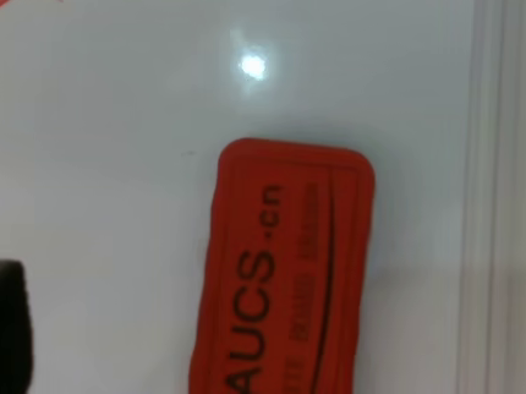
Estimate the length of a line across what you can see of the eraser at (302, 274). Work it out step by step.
Real size ≈ 5.5 cm
Opposite edges: (205, 263), (362, 282)
Apparent size = √((362 − 205)² + (282 − 263)²) = 158 px
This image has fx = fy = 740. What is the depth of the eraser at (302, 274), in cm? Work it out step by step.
Distance from the camera = focal length × real size ÷ apparent size = 740 × 5.5 ÷ 158 = 25.8 cm
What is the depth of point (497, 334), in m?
0.278
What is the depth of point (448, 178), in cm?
28.2
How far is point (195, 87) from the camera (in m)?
0.285
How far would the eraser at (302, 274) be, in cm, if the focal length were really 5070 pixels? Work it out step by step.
Distance from the camera = focal length × real size ÷ apparent size = 5070 × 5.5 ÷ 158 = 176.5 cm
